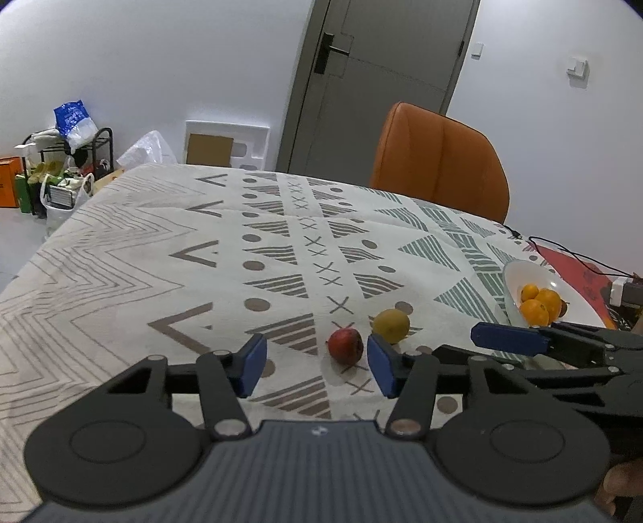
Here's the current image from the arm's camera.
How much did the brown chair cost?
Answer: Can't tell from the photo.
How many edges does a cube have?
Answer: A cube has 12 edges.
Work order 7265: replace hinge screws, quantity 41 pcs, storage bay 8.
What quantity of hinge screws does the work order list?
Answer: The work order lists 41 pcs of hinge screws.
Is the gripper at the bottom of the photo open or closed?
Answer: The gripper is open.
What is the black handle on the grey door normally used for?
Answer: It is used to open and close the door.
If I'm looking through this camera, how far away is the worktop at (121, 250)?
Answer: 22.5 centimeters
